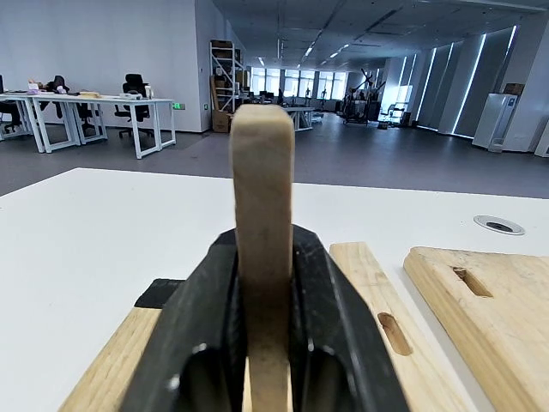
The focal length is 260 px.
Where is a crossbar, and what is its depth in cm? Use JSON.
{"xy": [262, 215], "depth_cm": 6.0}
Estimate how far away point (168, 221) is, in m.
0.29
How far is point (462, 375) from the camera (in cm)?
14.4
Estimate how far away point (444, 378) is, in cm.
12.2
